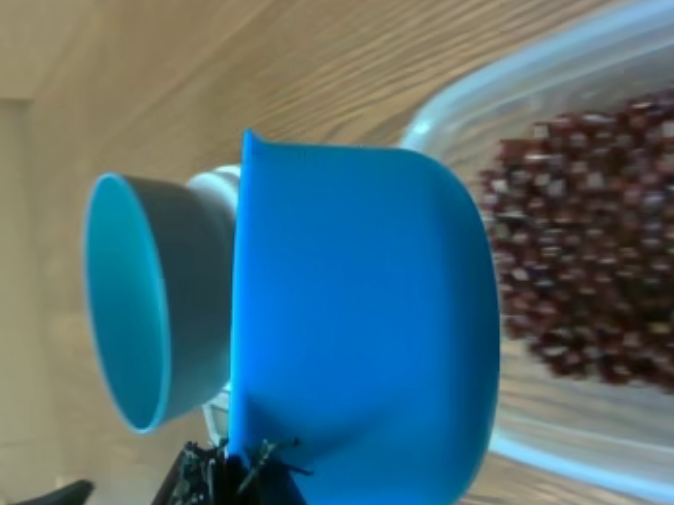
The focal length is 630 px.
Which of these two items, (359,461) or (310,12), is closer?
(359,461)

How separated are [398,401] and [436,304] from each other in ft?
0.060

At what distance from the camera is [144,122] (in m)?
0.608

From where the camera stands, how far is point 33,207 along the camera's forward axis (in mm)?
1083

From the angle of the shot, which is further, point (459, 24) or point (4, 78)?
point (4, 78)

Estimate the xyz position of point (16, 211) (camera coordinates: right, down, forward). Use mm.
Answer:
(-585, -75, 1078)

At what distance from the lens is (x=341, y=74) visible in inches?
14.02

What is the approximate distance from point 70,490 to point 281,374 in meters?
0.451

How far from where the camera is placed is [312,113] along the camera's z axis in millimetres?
381

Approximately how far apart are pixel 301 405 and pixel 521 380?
0.185 m

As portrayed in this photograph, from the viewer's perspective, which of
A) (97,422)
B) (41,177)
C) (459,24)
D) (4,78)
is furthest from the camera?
(41,177)

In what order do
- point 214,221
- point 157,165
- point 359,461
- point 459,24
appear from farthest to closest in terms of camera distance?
point 157,165 > point 214,221 > point 459,24 > point 359,461

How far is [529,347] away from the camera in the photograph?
0.744 feet

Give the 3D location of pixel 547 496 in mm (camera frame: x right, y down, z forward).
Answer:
(86, 101, 274)

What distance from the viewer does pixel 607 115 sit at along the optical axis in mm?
197

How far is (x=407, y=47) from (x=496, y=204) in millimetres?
122

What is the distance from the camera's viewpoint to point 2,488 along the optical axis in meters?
1.018

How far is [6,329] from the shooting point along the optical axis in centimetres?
105.4

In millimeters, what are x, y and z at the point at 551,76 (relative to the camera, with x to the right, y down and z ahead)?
(57, -48, 180)

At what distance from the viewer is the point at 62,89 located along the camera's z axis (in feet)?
2.796

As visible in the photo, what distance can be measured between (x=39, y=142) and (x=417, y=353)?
3.472 ft

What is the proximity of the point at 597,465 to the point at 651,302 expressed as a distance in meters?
0.079

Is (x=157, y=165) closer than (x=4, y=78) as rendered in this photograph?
Yes
